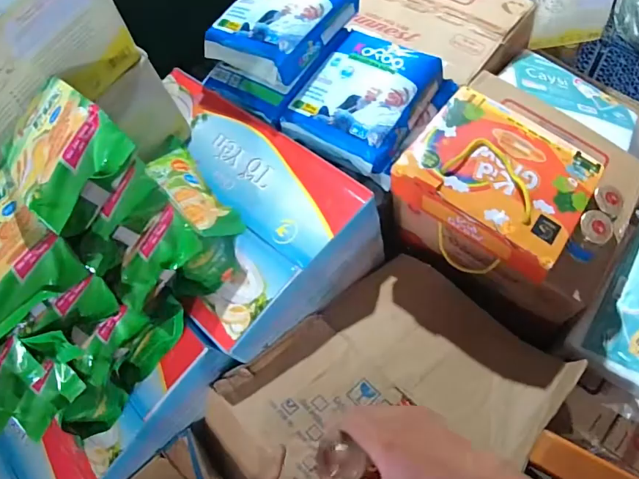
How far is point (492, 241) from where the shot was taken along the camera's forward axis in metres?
0.56

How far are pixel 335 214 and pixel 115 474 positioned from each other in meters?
0.48

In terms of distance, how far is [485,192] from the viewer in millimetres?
559

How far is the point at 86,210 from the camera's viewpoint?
36.5 cm

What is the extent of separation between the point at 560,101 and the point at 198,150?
0.66m

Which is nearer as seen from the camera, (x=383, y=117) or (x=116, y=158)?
(x=116, y=158)

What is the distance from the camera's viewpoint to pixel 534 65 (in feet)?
2.64

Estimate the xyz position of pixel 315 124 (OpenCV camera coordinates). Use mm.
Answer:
(-8, -174, 669)

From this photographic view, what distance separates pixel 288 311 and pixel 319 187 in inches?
6.83

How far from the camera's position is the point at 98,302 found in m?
0.40

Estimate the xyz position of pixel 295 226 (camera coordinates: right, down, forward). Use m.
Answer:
(-0.032, -0.017, 0.602)

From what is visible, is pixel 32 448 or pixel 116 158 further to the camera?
pixel 32 448

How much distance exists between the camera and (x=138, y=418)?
52.9 cm

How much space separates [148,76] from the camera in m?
0.57

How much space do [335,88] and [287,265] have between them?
0.29 metres

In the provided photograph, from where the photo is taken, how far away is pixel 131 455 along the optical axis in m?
0.53

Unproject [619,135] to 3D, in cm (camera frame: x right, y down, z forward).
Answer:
(55.5, -20.5, 69.2)

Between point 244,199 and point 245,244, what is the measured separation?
0.247ft

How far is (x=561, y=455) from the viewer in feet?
1.47

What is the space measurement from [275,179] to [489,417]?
0.45 meters
